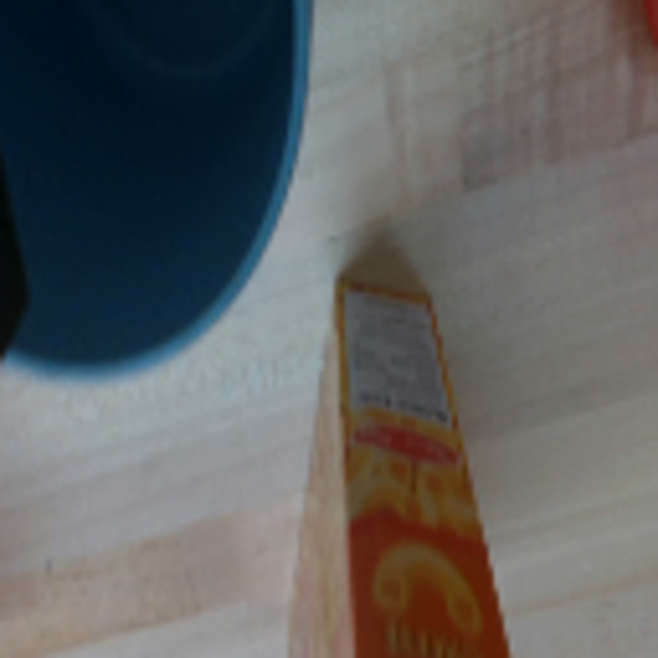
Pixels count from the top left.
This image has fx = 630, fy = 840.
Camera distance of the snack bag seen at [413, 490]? I'd say 14.5 cm.
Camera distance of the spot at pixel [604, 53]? I'd say 18.7 cm.
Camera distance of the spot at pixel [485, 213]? I'd say 19.9 cm.
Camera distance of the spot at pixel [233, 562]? I'd say 23.6 cm.
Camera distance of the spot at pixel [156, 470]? I'd say 22.0 cm.
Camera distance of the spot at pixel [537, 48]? I'd say 18.5 cm.
